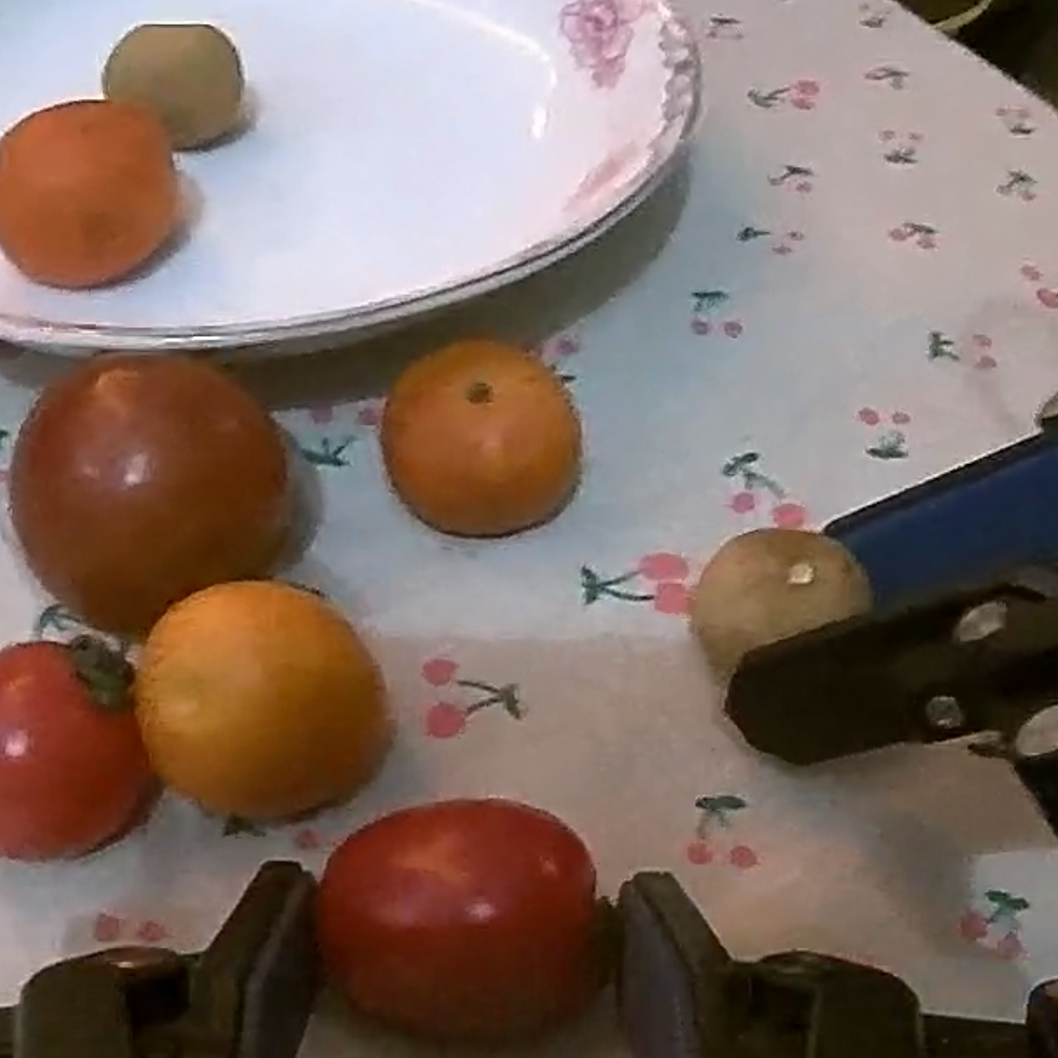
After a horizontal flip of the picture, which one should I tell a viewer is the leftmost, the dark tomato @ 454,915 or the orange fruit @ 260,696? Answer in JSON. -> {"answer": "the dark tomato"}
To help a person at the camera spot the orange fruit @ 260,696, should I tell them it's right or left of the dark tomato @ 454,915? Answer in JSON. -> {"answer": "left"}
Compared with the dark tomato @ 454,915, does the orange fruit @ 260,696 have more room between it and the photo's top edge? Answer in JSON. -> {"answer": "no"}
